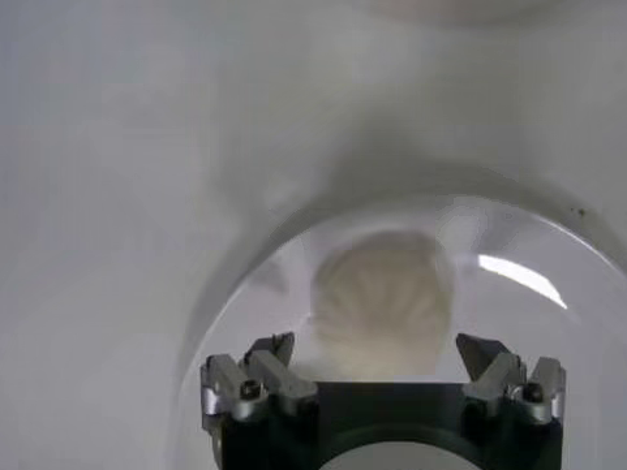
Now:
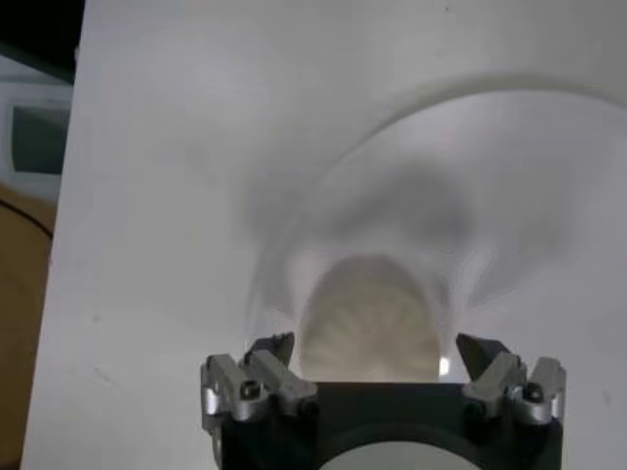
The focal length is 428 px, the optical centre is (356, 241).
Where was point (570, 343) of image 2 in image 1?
hidden
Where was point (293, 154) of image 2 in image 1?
[190, 273]
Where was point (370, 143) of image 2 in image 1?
[258, 267]
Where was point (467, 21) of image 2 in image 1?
[342, 113]
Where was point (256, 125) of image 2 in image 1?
[147, 249]
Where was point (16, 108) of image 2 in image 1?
out of view
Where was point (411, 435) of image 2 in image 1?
on the gripper
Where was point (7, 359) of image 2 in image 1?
out of view
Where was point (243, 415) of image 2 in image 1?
on the gripper
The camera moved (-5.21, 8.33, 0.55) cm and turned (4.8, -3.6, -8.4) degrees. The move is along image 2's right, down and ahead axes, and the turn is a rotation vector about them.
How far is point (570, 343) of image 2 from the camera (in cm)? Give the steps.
Same point in image 1: hidden, so can't triangulate
Estimated depth ≈ 25.5 cm
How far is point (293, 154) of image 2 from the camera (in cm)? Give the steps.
Same point in image 1: (190, 273)
Lens distortion: small
With the camera's turn undone = (190, 273) rotated by (-4.8, 3.6, 8.4) degrees = (214, 286)
Parallax in y = 286 − 154 = 132 px
Pixels from centre = 286 − 241 = 45 px
Depth = (focal length × move down − pixels from centre × move ahead) ÷ parallax = (428 × 8.33 − 45 × 0.55) ÷ 132 = (3565.24 − 24.75) ÷ 132 = 3540.49 ÷ 132 = 26.8 cm
